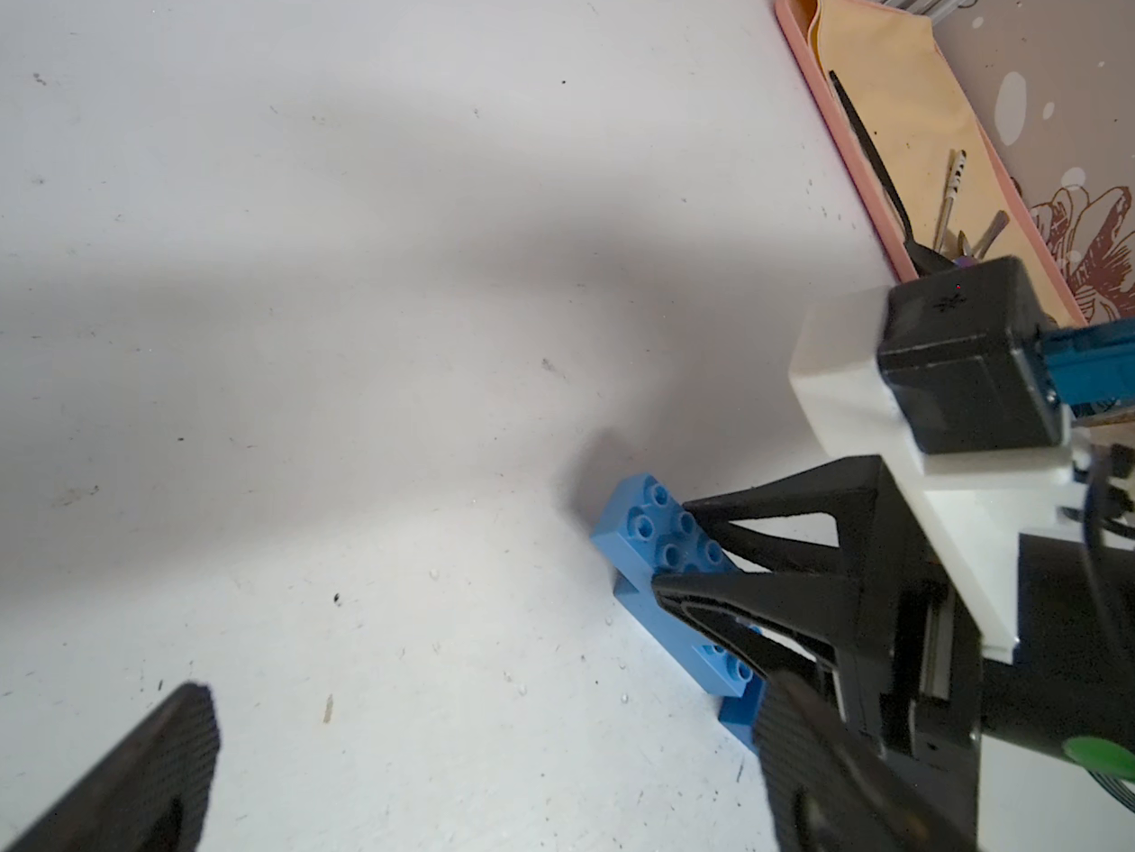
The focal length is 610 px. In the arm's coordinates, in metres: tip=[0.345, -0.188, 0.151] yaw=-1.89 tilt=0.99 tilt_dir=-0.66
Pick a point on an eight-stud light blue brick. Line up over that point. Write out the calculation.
Eight-stud light blue brick: pixel (649, 538)
Going straight down, the gripper lands at: (302, 682)
Error right in the picture ≈ 0.110 m
Error up in the picture ≈ 0.044 m
Picture right, in the arm's axes = (cos(yaw), sin(yaw)) = (cos(-1.89), sin(-1.89)) = (-0.314, -0.949)
Picture up, in the arm's axes = (-sin(yaw), cos(yaw)) = (0.949, -0.314)
Move = error right × picture right + error up × picture up = 0.110 × (-0.314, -0.949) + 0.044 × (0.949, -0.314) = (0.007, -0.118) m
Target = tip + move = (0.345, -0.188) + (0.007, -0.118) = (0.352, -0.306) m
Distance to move = √(0.007² + (-0.118)²) = 0.118 m
Lined up before moving (within 0.02 m)? 0.118 ≥ 0.02, so no
